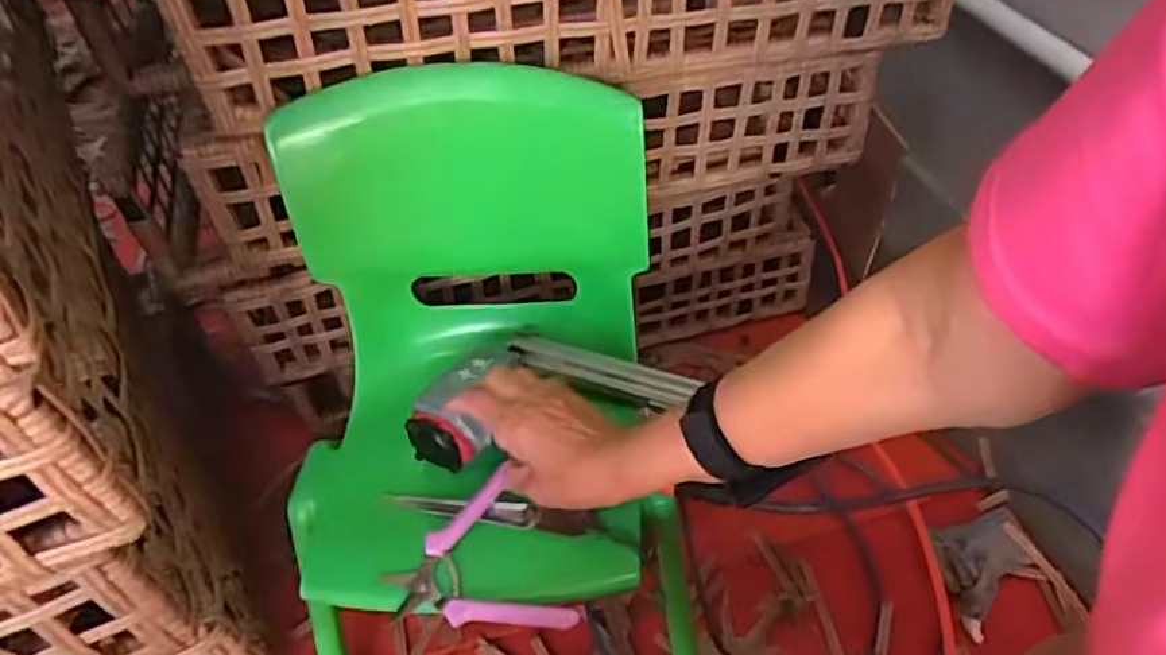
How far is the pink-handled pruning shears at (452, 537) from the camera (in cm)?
59.3
